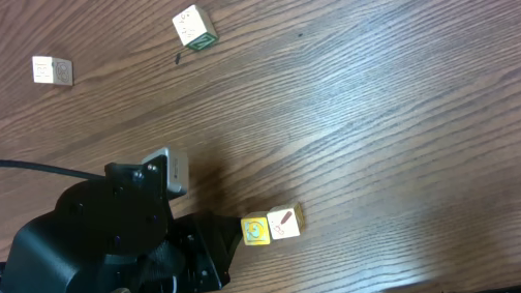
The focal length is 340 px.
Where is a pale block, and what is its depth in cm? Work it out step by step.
Position in the image: (53, 68)
Edges: (51, 82), (53, 57)
Apparent size = √((53 − 51)² + (82 − 57)²) = 25 px
Physical size ≈ 3.1 cm
Distance from the camera = focal length × physical size ÷ apparent size = 340 × 3.1 ÷ 25 = 42.2 cm
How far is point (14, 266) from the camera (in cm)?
16.6
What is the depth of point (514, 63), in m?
0.299
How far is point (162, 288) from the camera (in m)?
0.259
